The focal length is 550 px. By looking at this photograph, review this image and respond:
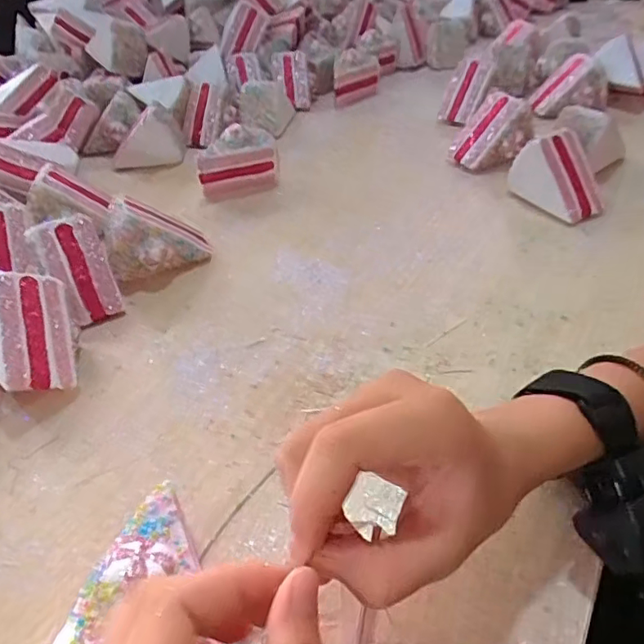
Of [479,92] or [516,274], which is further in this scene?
[479,92]

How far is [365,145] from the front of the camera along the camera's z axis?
678 millimetres

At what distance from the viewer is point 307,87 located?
2.579ft

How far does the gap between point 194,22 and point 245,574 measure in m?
0.843

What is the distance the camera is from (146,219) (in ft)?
1.554

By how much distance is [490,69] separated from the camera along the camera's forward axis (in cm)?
68.2

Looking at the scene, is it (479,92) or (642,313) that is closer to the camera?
(642,313)

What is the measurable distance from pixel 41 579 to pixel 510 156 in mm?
573

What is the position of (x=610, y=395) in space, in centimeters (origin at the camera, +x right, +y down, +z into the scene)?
(14.6, 3.7, 27.9)

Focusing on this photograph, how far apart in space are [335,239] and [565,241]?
208 mm

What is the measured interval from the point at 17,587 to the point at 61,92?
60.9cm

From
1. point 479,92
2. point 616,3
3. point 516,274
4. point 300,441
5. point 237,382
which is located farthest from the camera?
point 616,3

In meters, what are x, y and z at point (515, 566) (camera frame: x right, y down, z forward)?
(0.098, 0.124, 0.280)

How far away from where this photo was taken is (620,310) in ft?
1.397

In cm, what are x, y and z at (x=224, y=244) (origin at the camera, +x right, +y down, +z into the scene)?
(-9.3, -7.3, 52.4)

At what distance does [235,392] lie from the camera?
1.256ft

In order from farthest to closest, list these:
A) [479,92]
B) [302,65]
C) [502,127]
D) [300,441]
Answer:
[302,65] → [479,92] → [502,127] → [300,441]

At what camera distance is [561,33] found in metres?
0.785

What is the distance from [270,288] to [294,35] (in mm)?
538

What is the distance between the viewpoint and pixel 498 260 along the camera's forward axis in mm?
490

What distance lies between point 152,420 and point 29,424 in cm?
8.5

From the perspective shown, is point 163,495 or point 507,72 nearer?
point 163,495

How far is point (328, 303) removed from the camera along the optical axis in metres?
0.455
